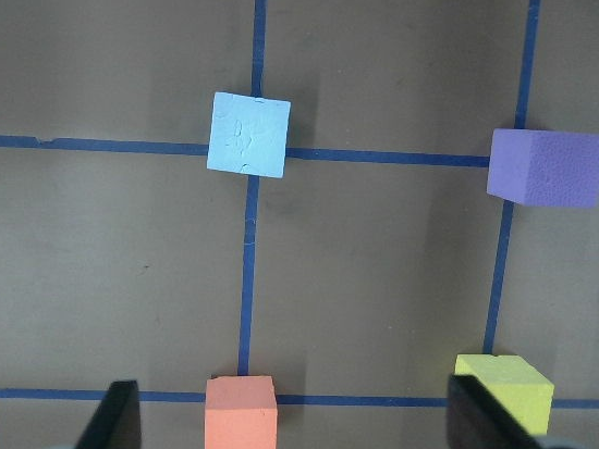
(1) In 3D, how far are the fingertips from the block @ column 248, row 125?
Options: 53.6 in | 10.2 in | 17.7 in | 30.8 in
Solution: 10.2 in
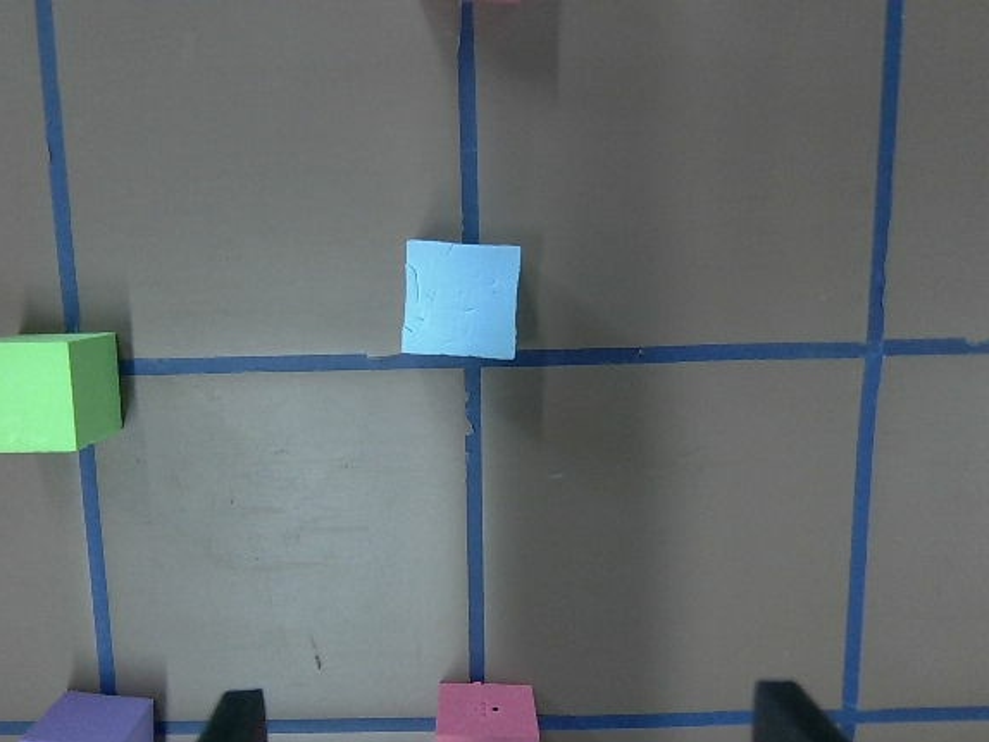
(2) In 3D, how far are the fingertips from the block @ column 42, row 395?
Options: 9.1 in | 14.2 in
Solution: 14.2 in
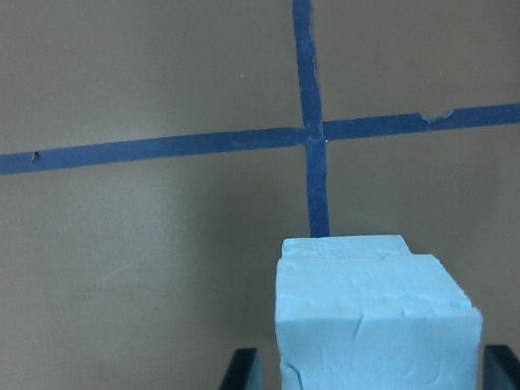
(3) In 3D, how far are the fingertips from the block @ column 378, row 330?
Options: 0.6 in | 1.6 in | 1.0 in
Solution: 1.0 in
